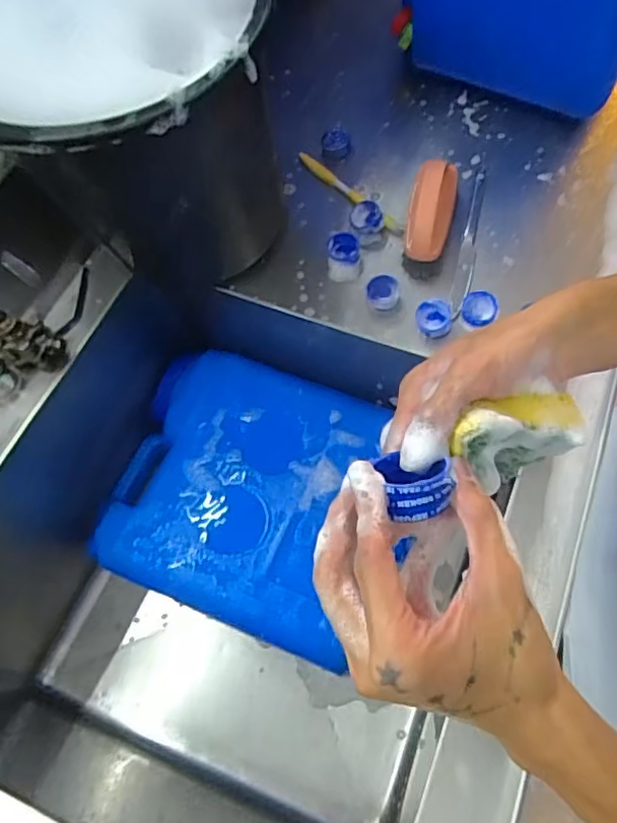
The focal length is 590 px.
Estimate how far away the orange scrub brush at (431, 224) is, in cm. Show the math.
Edges: (440, 159), (420, 274)
Real size parallel to the image plane ≈ 13.8 cm
Apparent size = √((440 − 420)² + (274 − 159)²) = 117 px
Distance = focal length × real size / apparent size = 590 × 13.8 / 117 = 69.6 cm
